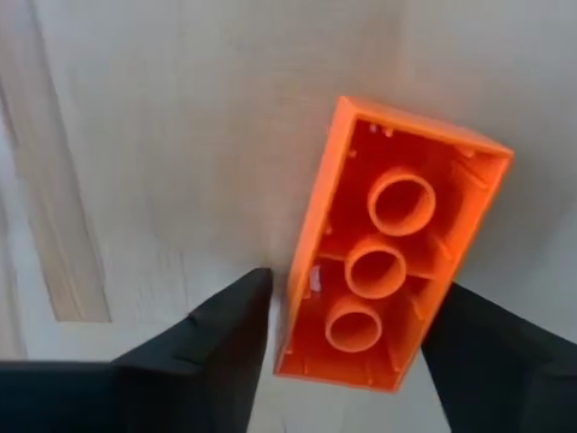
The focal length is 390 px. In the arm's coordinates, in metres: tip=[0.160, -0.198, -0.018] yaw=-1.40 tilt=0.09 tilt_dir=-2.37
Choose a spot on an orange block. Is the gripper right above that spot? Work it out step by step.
Orange block: pixel (387, 245)
Spot straight below the gripper: (347, 287)
Error right in the image ≈ 0.005 m
Error up in the image ≈ 0.027 m
Image right, in the arm's axes = (cos(yaw), sin(yaw)) = (cos(-1.40), sin(-1.40)) = (0.170, -0.985)
Image up, in the arm's axes = (-sin(yaw), cos(yaw)) = (0.985, 0.170)
Move = error right × image right + error up × image up = 0.005 × (0.170, -0.985) + 0.027 × (0.985, 0.170) = (0.027, 0.000) m
Goal = tip + move = (0.160, -0.198) + (0.027, 0.000) = (0.187, -0.198) m
Length of the move = √(0.027² + 0.000²) = 0.027 m
Lined up (within 0.02 m)? 0.027 ≥ 0.02, so no
